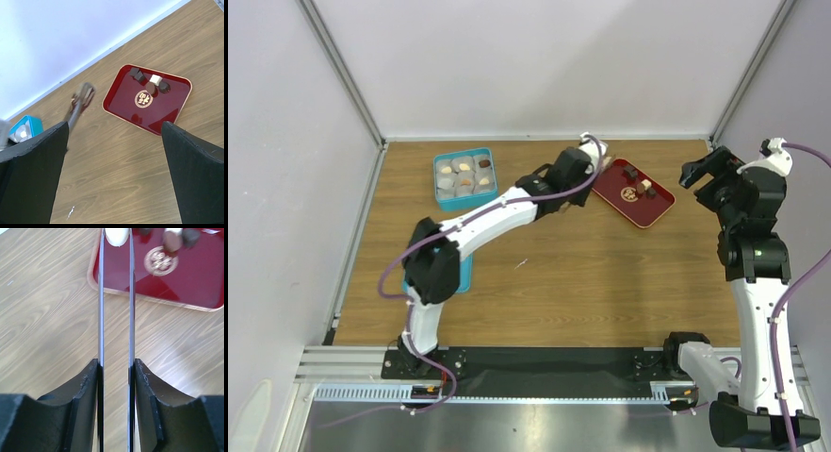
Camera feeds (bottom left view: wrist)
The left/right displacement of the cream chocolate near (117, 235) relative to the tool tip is 0.1cm right.
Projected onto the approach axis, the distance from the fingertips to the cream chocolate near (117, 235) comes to 11.0cm.
